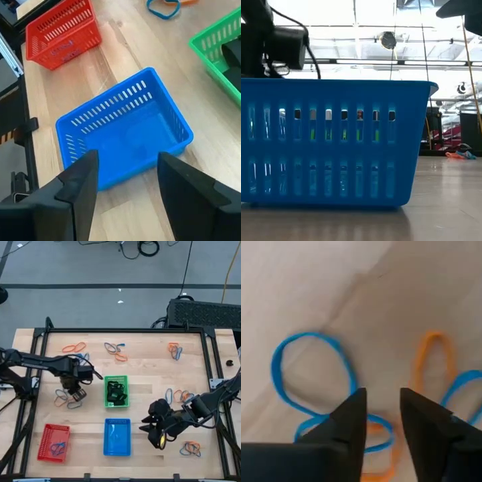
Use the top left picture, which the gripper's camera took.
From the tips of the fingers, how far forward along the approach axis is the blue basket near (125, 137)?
About 18.7 centimeters.

